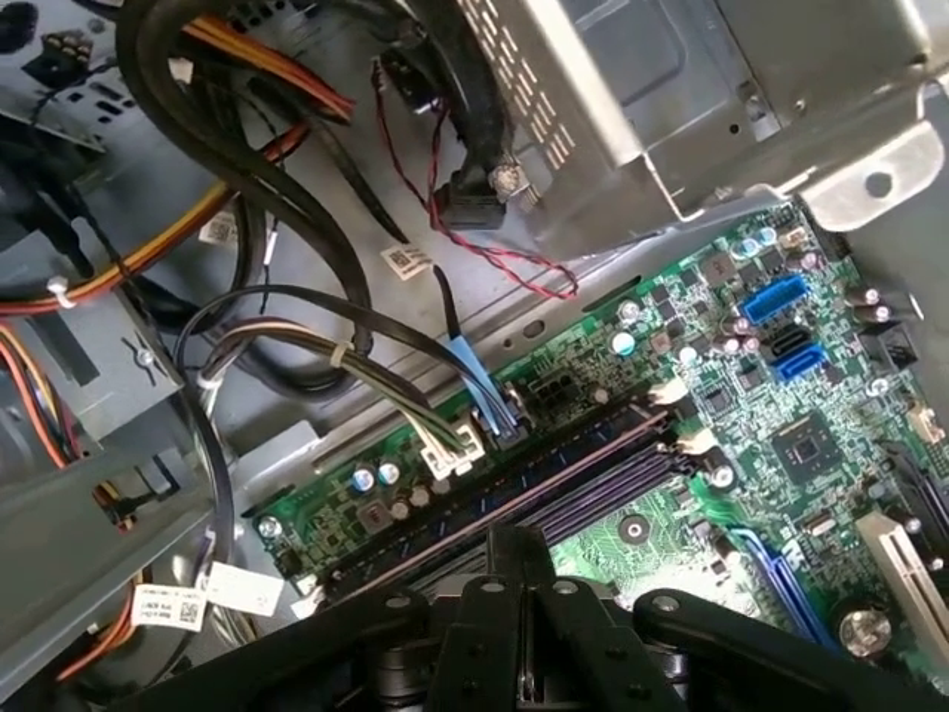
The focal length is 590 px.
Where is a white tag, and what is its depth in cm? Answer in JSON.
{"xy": [172, 607], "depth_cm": 19.4}
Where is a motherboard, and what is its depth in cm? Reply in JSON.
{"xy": [727, 438], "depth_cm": 22.0}
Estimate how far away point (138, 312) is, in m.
0.169
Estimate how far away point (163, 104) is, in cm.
12.7
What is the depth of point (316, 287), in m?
0.223
